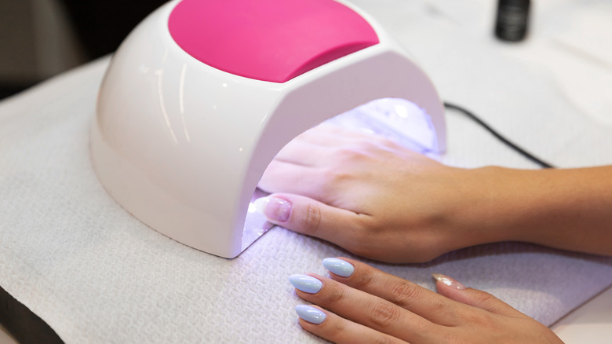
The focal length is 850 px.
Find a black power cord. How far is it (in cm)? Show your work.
Pixel: (497, 135)
Endpoints: (444, 102), (554, 167)
Size in the image = √((554 - 444)² + (167 - 102)²) = 128 px
True size ≈ 8.0 cm
Distance from the camera = focal length · true size / size in the image = 850 · 8.0 / 128 = 53.1 cm
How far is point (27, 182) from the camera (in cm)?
48.2
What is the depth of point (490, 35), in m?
0.672
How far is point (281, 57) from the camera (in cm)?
43.3
